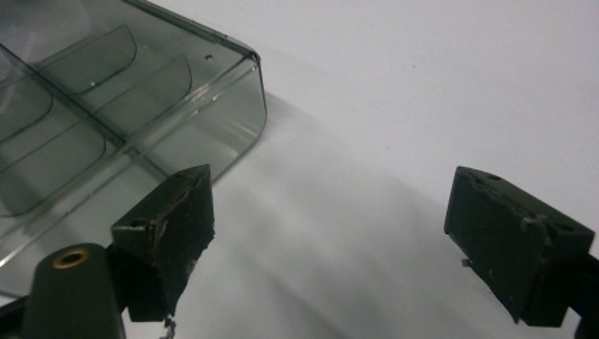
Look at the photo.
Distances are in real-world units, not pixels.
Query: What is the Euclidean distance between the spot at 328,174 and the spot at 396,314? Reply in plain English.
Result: Approximately 2.8 inches.
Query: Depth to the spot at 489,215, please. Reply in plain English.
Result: That's 3.0 inches.
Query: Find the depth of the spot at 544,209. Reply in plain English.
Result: Looks like 2.7 inches.
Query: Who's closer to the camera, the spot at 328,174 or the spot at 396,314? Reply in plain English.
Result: The spot at 396,314, it seems.
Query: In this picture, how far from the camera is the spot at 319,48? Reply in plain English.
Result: About 8.7 inches from the camera.
